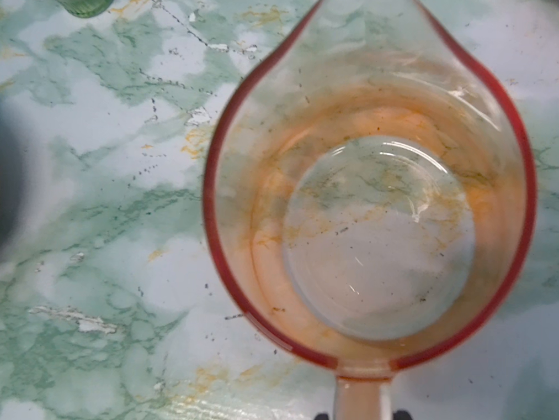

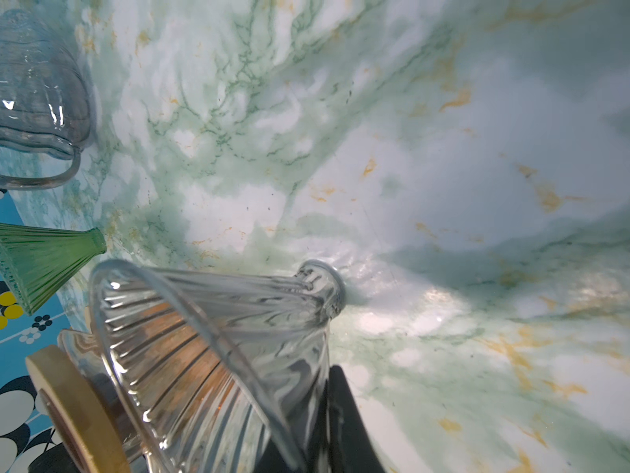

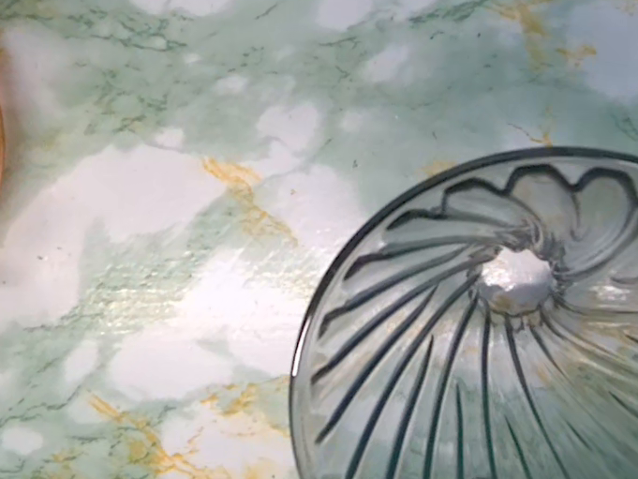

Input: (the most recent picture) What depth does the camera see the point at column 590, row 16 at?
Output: ~18.0 centimetres
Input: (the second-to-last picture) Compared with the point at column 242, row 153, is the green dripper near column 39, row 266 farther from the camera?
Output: yes
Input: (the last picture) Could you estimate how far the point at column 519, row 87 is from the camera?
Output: ~19.0 centimetres
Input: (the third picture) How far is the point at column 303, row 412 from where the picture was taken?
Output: ~13.8 centimetres
